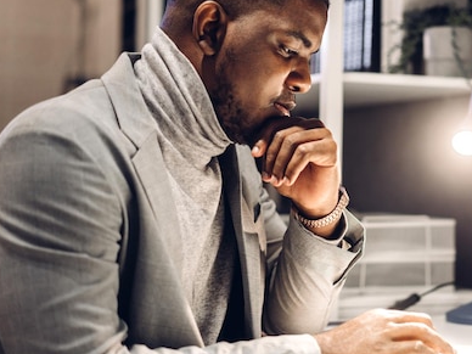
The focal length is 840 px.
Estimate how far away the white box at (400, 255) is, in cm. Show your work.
Endpoints: (346, 277), (454, 277)
Real size ~ 23.8 cm
Size in the image = 454 - 346 = 108 px
Distance = focal length * real size / size in the image = 840 * 23.8 / 108 = 185.1 cm
